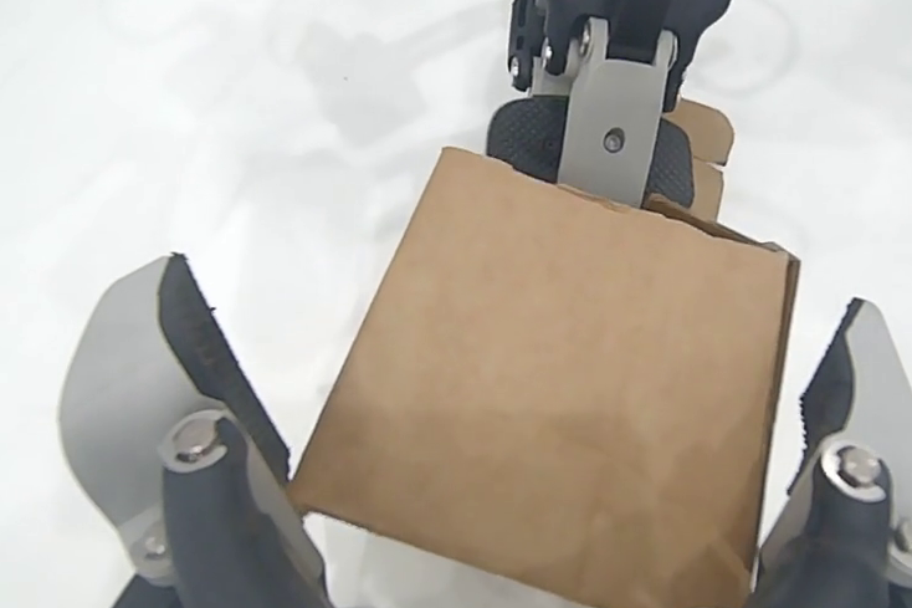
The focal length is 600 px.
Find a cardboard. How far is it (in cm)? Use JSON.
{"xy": [554, 398], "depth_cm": 10.8}
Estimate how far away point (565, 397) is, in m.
0.108
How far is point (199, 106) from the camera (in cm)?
23.0
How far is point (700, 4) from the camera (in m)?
0.138
